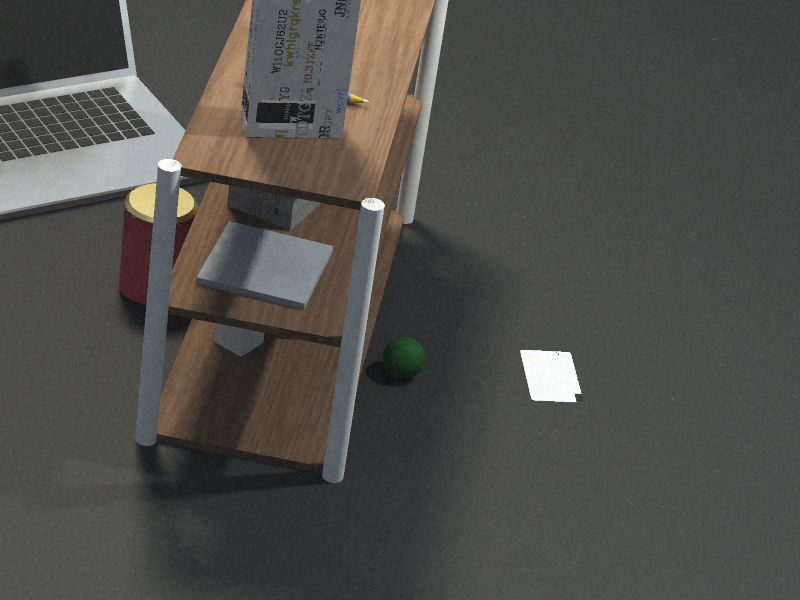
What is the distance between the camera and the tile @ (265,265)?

2.11 m

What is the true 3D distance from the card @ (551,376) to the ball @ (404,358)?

0.17 m

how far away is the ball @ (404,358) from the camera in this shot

2.24 m

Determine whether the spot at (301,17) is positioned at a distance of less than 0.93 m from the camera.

No

